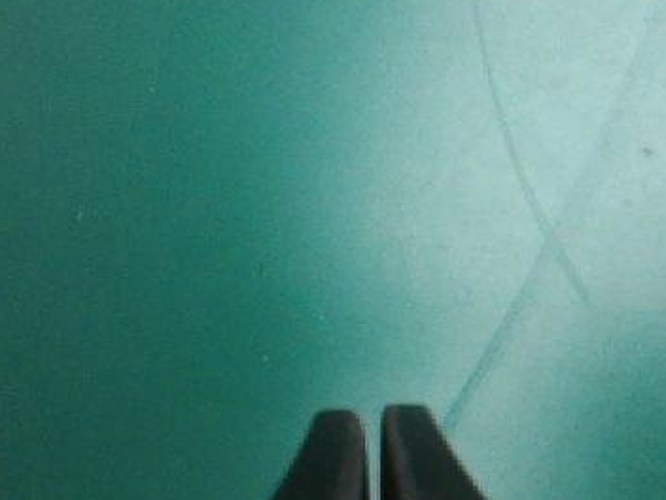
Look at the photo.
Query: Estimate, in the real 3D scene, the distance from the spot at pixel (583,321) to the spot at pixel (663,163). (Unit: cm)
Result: approximately 4.8 cm
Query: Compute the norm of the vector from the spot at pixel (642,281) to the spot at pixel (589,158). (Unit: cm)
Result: approximately 3.6 cm
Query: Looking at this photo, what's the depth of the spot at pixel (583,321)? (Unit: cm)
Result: approximately 25.2 cm
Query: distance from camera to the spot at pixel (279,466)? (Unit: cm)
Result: approximately 24.9 cm
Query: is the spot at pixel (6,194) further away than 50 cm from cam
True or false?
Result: false
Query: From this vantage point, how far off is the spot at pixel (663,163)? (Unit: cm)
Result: approximately 25.1 cm
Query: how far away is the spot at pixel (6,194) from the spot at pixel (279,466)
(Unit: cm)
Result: approximately 10.0 cm
